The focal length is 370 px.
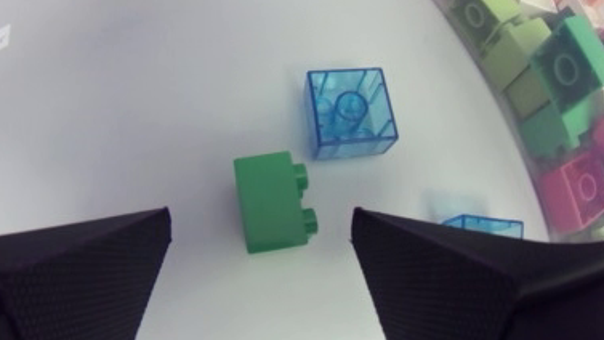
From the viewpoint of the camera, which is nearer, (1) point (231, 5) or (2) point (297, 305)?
(2) point (297, 305)

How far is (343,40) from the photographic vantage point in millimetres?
172

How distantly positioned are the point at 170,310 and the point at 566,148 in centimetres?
17.6

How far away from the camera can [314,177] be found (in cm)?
15.1

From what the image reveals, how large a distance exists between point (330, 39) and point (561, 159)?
0.411 ft

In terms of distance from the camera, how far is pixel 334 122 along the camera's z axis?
0.460ft

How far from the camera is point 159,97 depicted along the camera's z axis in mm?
154

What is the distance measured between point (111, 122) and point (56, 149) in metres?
0.03

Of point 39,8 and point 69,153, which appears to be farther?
point 39,8

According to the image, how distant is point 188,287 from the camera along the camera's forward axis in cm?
13.4

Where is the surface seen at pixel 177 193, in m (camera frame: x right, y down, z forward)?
(-0.051, 0.010, 0.144)

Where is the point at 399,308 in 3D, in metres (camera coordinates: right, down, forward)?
(0.024, 0.034, 0.083)

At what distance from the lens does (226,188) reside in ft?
0.48

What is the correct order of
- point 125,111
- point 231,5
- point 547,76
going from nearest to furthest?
point 547,76
point 125,111
point 231,5

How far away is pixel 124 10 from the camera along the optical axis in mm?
167

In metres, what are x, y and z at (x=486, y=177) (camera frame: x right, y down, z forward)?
(0.088, 0.006, 0.159)

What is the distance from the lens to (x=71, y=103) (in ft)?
0.49

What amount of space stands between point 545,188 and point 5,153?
26.5 centimetres

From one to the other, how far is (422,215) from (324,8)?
0.11m

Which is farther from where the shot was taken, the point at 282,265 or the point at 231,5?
the point at 231,5

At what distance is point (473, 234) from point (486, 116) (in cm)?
11.8

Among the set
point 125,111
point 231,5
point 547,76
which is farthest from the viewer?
point 231,5

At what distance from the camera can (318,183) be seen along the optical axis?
151mm
